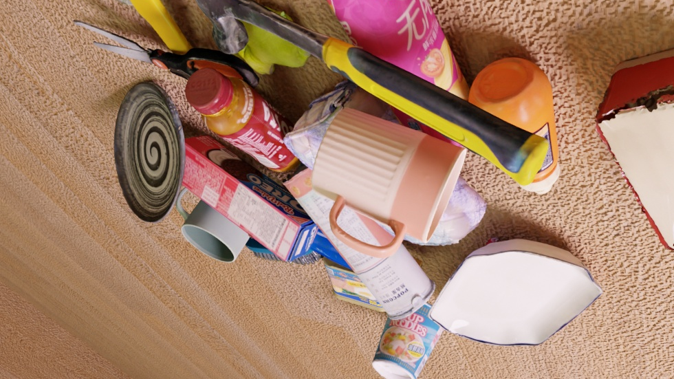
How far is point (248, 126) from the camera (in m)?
0.614
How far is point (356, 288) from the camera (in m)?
0.881
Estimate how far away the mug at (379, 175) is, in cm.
52.1
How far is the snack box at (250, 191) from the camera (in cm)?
79.4
